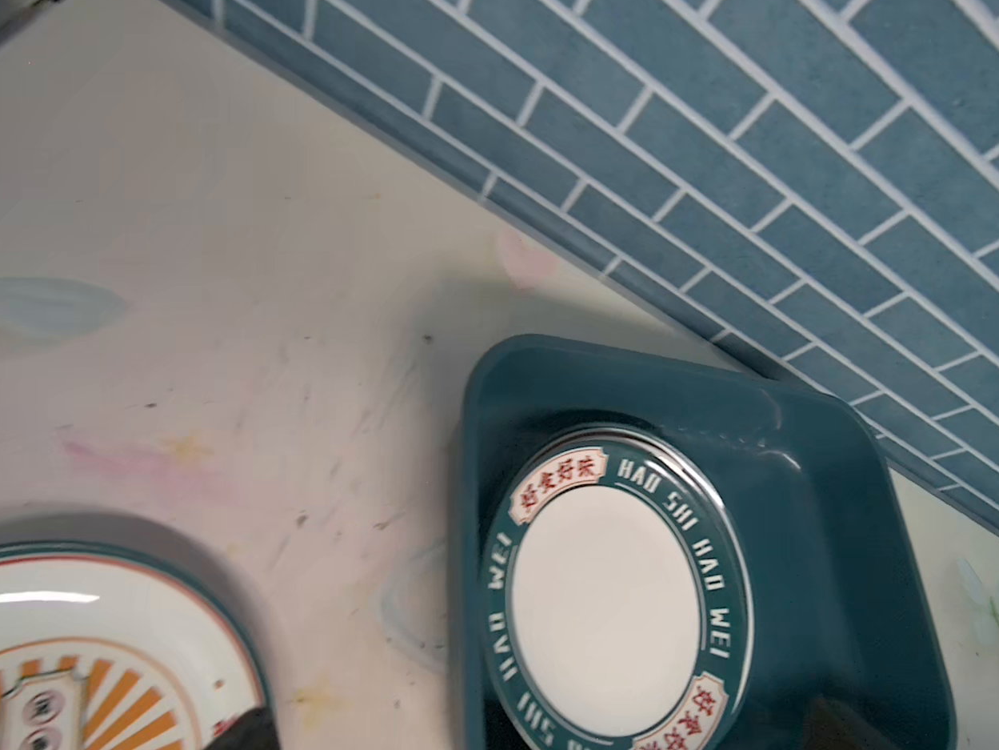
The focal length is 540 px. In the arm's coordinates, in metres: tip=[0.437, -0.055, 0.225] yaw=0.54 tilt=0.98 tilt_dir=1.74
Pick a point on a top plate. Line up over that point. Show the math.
Top plate: pixel (18, 683)
Spot straight below the gripper: (330, 696)
Offset right in the image: about -0.124 m
Offset up in the image: about 0.007 m
Image right, in the arm's axes = (cos(yaw), sin(yaw)) = (cos(0.54), sin(0.54)) = (0.858, 0.514)
Image up, in the arm's axes = (-sin(yaw), cos(yaw)) = (-0.514, 0.858)
Move = offset right * image right + offset up * image up = -0.124 * (0.858, 0.514) + 0.007 * (-0.514, 0.858) = (-0.110, -0.058) m
Goal = tip + move = (0.437, -0.055) + (-0.110, -0.058) = (0.327, -0.113) m
Distance to move = sqrt((-0.110)^2 + (-0.058)^2) = 0.124 m
Lined up before the move (within 0.02 m)? 0.124 >= 0.02, so no
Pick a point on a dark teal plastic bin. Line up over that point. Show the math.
Dark teal plastic bin: pixel (781, 447)
Spot straight below the gripper: (330, 696)
Offset right in the image: about 0.336 m
Offset up in the image: about 0.169 m
Image right, in the arm's axes = (cos(yaw), sin(yaw)) = (cos(0.54), sin(0.54)) = (0.858, 0.514)
Image up, in the arm's axes = (-sin(yaw), cos(yaw)) = (-0.514, 0.858)
Move = offset right * image right + offset up * image up = 0.336 * (0.858, 0.514) + 0.169 * (-0.514, 0.858) = (0.201, 0.318) m
Goal = tip + move = (0.437, -0.055) + (0.201, 0.318) = (0.638, 0.263) m
Distance to move = sqrt(0.201^2 + 0.318^2) = 0.376 m
Lined up before the move (within 0.02 m)? 0.376 >= 0.02, so no
